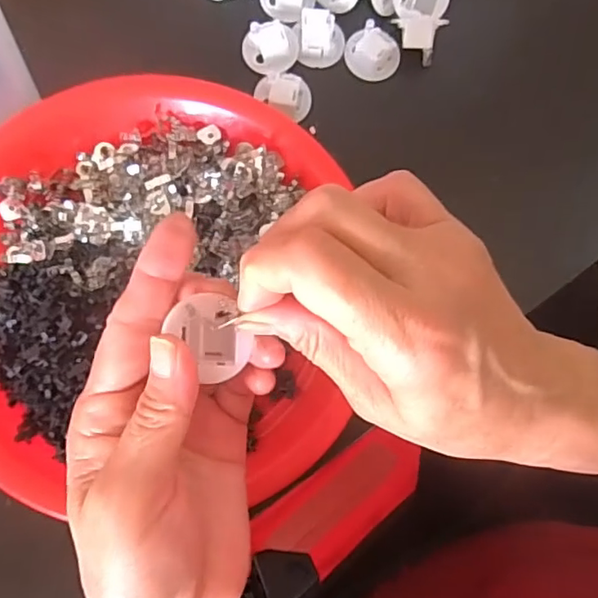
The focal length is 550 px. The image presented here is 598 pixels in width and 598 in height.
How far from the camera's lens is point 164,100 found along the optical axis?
0.31 meters

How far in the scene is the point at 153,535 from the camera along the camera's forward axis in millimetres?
179

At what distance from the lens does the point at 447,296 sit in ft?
0.54

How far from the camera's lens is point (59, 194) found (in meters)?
0.31

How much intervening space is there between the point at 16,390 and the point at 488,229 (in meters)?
0.43

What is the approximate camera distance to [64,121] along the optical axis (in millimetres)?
313

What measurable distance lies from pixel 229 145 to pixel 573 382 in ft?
0.72

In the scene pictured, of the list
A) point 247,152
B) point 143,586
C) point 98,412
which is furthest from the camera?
point 247,152

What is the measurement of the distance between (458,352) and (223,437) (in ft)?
0.37

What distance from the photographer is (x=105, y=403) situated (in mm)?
202

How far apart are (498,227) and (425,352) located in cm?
41.0

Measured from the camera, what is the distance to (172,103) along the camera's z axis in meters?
0.31

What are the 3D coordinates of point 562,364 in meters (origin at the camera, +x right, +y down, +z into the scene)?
(0.100, 0.026, 0.201)

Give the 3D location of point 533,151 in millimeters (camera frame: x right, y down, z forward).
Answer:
(213, -131, 496)

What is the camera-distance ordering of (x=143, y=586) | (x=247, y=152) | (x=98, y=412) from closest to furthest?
(x=143, y=586) < (x=98, y=412) < (x=247, y=152)

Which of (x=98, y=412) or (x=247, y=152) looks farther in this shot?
(x=247, y=152)

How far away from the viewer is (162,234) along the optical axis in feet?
0.67

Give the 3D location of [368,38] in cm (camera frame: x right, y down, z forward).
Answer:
(4.2, -15.0, 33.1)

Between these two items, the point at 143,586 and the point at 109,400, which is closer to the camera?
the point at 143,586

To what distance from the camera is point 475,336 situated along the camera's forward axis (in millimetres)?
167

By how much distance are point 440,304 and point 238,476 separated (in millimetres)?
122

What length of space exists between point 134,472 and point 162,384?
0.03 m

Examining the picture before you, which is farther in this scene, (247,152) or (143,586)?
(247,152)
